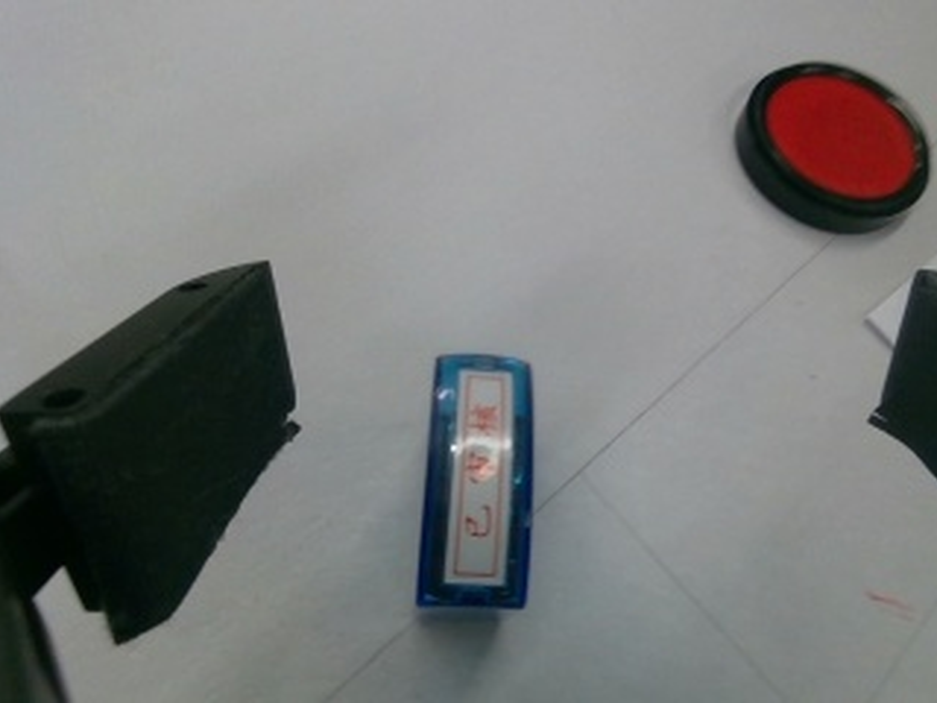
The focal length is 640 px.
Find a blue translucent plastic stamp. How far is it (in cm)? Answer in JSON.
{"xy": [478, 490], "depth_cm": 11.1}
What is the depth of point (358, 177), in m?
0.201
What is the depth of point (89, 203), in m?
0.183
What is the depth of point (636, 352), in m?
0.190
